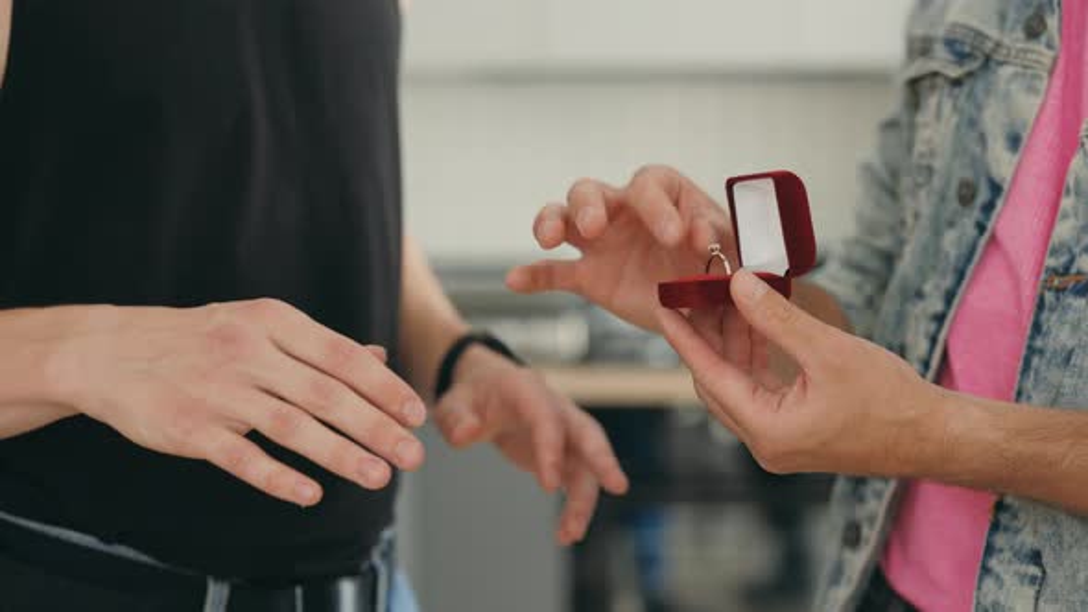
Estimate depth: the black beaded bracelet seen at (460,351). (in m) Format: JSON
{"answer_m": 1.31}
